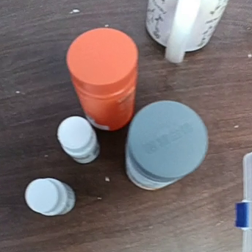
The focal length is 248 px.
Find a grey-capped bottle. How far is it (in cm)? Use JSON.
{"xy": [166, 143], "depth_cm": 15.5}
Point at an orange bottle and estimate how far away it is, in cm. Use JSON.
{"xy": [103, 75], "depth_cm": 16.6}
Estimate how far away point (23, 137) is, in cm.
26.2
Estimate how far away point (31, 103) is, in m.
0.272
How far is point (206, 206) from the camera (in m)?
0.253
